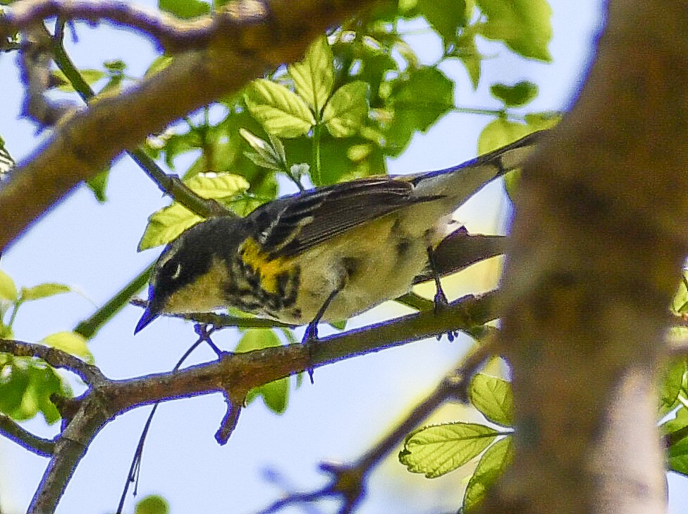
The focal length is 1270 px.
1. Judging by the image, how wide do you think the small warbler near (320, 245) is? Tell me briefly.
Approximately 0.044 meters.
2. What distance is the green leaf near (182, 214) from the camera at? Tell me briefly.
About 0.360 meters from the camera.
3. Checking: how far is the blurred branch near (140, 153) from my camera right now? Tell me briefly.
Maybe 0.357 meters.
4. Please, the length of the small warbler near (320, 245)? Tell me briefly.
About 0.135 meters.
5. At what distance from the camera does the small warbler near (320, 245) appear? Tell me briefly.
0.412 meters, roughly.
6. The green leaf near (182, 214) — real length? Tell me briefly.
close to 0.035 meters
